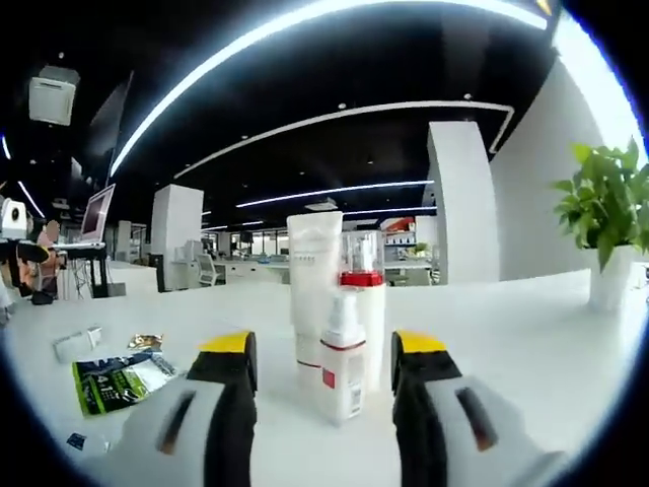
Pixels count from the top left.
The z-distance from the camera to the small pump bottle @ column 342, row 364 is 0.13 m.
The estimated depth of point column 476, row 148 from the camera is 2.05 m.
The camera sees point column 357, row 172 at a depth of 4.13 m.
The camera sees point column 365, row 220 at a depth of 5.07 m.
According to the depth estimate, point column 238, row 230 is 5.03 m from the camera.
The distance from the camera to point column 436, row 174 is 2.45 m.
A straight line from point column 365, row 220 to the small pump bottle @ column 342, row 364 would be 5.08 m long.
